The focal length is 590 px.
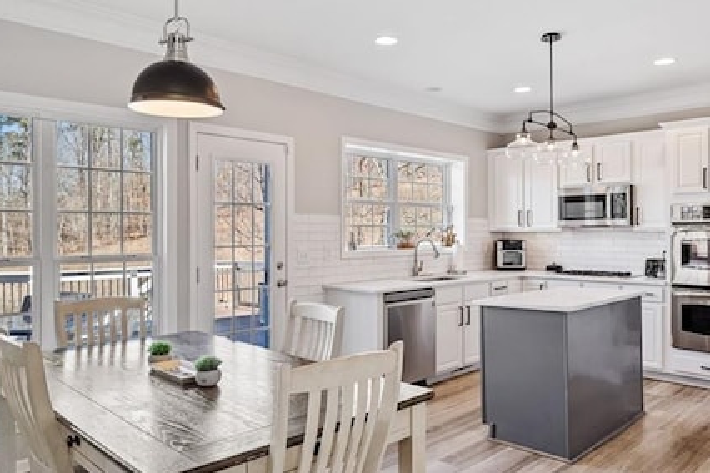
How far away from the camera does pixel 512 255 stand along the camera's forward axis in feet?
21.5

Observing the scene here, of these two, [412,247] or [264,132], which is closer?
[264,132]

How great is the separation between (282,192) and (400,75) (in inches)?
57.2

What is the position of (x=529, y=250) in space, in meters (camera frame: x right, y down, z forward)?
(2.00, 0.17, 6.73)

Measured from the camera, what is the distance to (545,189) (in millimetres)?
6287

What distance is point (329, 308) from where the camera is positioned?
2852 millimetres

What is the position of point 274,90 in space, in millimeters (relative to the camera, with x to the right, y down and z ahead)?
(-611, -1098, 4557)

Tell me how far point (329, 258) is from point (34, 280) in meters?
2.25

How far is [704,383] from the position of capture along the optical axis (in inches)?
199

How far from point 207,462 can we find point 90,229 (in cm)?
256

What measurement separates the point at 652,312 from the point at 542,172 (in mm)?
1847

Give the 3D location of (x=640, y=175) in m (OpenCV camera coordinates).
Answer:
(2.72, -0.57, 5.60)

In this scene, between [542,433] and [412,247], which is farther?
[412,247]

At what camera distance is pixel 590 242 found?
6.19 m

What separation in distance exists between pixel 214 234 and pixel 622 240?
4119 mm

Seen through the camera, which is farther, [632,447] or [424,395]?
[632,447]

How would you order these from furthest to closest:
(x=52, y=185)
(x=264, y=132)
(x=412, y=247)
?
1. (x=412, y=247)
2. (x=264, y=132)
3. (x=52, y=185)

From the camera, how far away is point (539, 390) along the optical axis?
3567mm

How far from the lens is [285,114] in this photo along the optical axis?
4639 mm

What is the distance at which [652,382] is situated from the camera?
5.28 metres

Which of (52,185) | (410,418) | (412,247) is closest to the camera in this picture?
(410,418)

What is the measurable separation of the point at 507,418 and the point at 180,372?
7.57 ft

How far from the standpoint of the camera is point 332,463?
1704 mm
